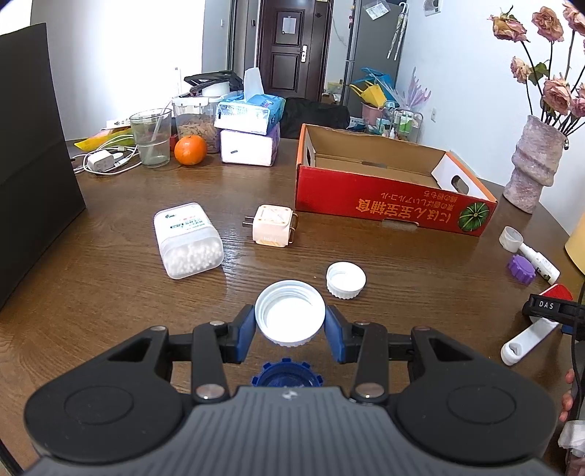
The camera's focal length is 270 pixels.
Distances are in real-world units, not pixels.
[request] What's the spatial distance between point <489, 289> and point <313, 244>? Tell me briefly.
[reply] Estimated: 25cm.
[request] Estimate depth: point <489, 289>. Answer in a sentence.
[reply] Its depth is about 30cm.
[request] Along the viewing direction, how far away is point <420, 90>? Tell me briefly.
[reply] Depth: 182cm.
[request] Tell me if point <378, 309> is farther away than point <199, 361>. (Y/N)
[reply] Y.
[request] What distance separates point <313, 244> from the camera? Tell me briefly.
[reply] Roughly 34cm.
